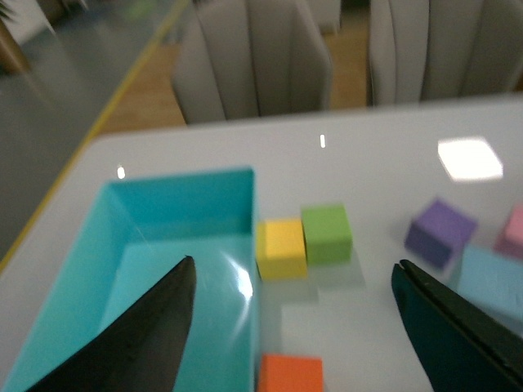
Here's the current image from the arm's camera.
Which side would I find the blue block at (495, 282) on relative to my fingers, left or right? right
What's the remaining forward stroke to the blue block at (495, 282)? approximately 192 mm
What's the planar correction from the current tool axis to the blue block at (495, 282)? right 256 mm, down 192 mm
